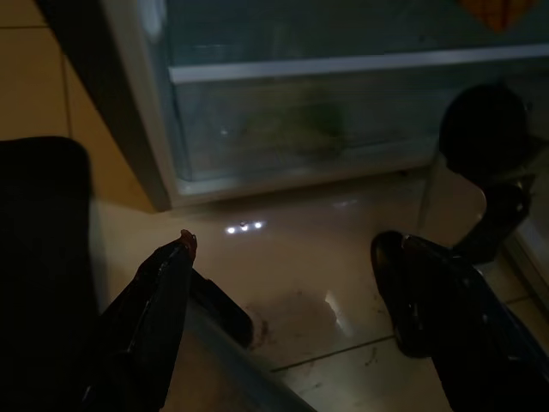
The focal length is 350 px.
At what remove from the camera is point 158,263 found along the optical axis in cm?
8.6

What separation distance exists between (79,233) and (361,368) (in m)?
0.483

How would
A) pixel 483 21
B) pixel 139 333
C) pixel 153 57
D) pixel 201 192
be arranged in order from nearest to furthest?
pixel 139 333
pixel 153 57
pixel 483 21
pixel 201 192

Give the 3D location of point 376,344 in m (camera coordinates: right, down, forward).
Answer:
(0.158, 0.223, 0.560)

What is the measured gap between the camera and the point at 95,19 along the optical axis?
18.8 cm

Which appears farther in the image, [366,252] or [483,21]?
[366,252]

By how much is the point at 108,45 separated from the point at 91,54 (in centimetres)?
1.3

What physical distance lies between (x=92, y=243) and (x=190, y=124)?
311mm

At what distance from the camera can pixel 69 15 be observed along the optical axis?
182mm

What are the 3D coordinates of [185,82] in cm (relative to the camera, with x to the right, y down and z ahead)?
(-7.4, -9.9, 28.3)

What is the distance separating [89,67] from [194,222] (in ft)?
1.204

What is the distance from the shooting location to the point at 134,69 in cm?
22.7

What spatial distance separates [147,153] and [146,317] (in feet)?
0.964

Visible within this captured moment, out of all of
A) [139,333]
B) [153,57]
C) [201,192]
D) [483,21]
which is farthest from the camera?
[201,192]

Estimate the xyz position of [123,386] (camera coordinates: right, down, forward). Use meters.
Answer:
(-0.029, 0.034, 0.065)

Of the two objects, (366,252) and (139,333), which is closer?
(139,333)

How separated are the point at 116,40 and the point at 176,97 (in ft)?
0.309

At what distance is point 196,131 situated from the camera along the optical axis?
0.365 metres

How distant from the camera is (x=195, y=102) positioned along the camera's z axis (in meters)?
0.313

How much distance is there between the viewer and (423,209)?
46.7 cm

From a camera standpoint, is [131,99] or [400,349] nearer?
[131,99]

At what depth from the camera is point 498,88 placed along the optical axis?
0.318 meters

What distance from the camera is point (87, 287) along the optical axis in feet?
1.679
